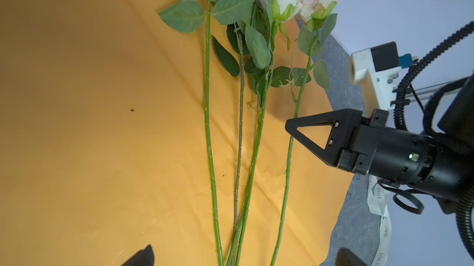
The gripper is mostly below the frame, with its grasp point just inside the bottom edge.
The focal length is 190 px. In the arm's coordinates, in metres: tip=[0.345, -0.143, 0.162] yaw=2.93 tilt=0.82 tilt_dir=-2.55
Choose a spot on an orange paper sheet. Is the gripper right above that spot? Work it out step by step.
Orange paper sheet: at (90, 172)
Going straight down, the gripper lands at: (160, 213)
Offset right in the picture ≈ -0.064 m
Offset up in the picture ≈ 0.044 m
Picture right, in the arm's axes = (cos(yaw), sin(yaw)) = (cos(2.93), sin(2.93)) = (-0.978, 0.210)
Picture up, in the arm's axes = (-sin(yaw), cos(yaw)) = (-0.210, -0.978)
Move = offset right × picture right + offset up × picture up = -0.064 × (-0.978, 0.210) + 0.044 × (-0.210, -0.978) = (0.053, -0.056) m
New position = tip + move = (0.345, -0.143) + (0.053, -0.056) = (0.398, -0.199) m
Distance to move = √(0.053² + (-0.056)²) = 0.077 m
Lined up (within 0.02 m)? 0.077 ≥ 0.02, so no
